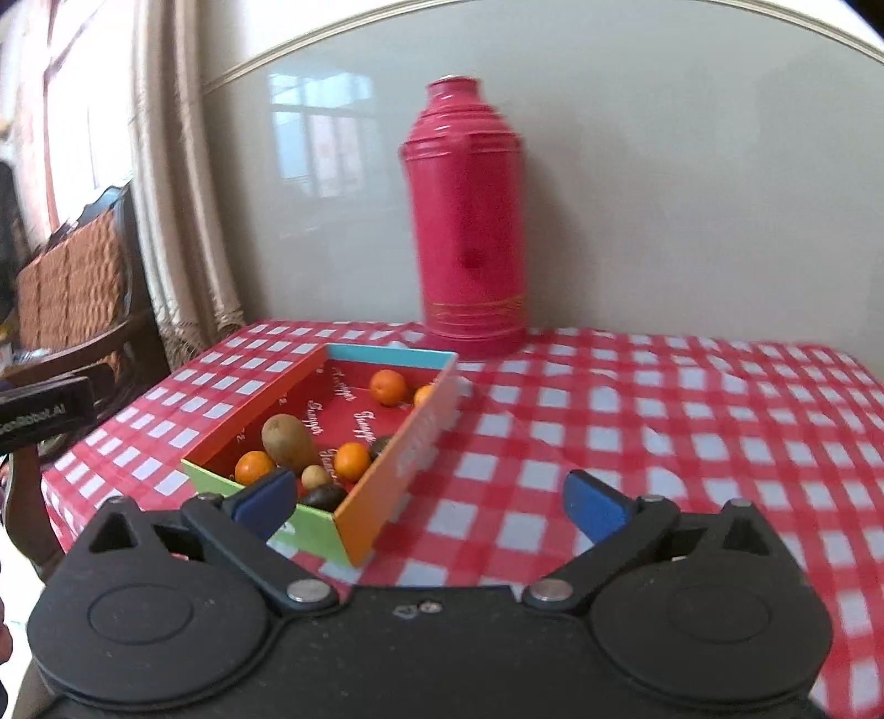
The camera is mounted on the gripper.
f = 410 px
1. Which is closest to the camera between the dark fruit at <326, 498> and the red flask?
dark fruit
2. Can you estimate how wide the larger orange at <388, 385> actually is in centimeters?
4
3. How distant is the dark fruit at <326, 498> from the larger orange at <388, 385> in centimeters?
17
